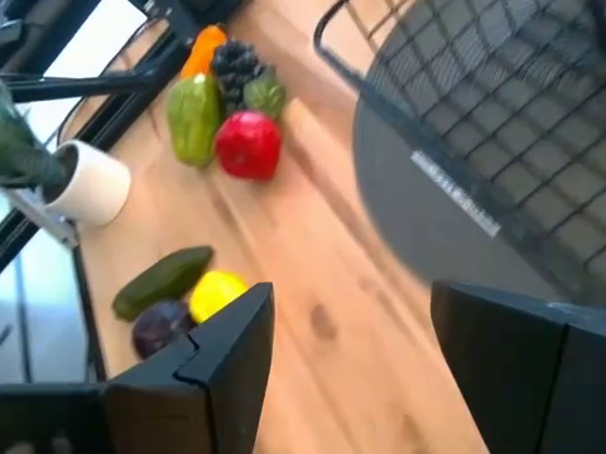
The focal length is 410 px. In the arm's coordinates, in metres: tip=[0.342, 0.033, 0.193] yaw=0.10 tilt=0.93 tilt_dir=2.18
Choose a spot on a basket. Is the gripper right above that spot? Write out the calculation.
Basket: at (580, 182)
Where the gripper would land: (501, 361)
Offset right in the picture ≈ 0.069 m
Offset up in the picture ≈ 0.114 m
Picture right, in the arm's axes = (cos(yaw), sin(yaw)) = (cos(0.10), sin(0.10)) = (0.995, 0.100)
Picture up, in the arm's axes = (-sin(yaw), cos(yaw)) = (-0.100, 0.995)
Move = offset right × picture right + offset up × picture up = 0.069 × (0.995, 0.100) + 0.114 × (-0.100, 0.995) = (0.057, 0.120) m
Goal = tip + move = (0.342, 0.033) + (0.057, 0.120) = (0.399, 0.153) m
Length of the move = √(0.057² + 0.120²) = 0.133 m
Lined up (within 0.02 m)? 0.133 ≥ 0.02, so no
